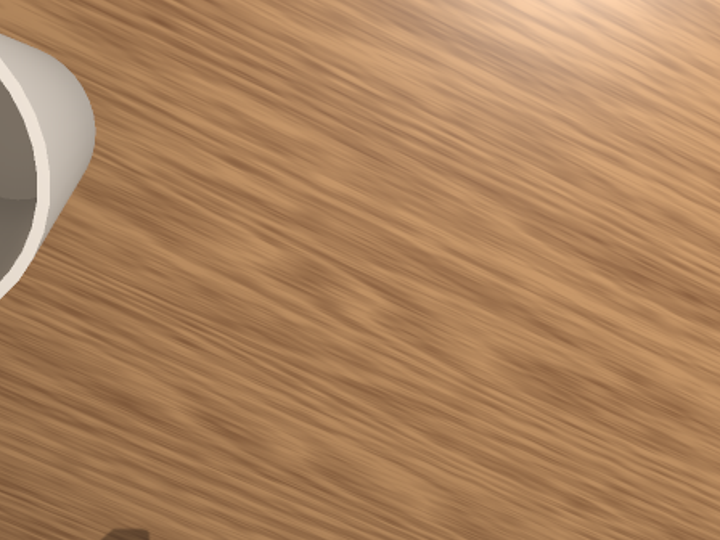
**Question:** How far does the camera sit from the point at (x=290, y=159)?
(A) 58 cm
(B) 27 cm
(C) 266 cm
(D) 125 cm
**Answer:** B

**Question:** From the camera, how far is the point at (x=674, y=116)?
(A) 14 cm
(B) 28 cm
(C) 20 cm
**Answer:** B

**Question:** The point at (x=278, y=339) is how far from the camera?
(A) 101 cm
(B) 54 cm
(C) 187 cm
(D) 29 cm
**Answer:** D

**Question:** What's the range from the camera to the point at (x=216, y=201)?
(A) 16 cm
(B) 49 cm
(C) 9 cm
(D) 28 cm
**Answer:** D

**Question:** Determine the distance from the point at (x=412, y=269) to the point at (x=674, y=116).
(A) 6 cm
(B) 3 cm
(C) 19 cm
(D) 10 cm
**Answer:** D

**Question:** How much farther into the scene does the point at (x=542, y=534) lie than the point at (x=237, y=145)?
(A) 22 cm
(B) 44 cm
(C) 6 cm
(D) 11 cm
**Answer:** C

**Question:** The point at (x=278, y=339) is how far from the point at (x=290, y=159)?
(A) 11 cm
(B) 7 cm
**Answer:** B

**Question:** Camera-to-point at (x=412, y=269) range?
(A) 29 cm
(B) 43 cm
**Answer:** A

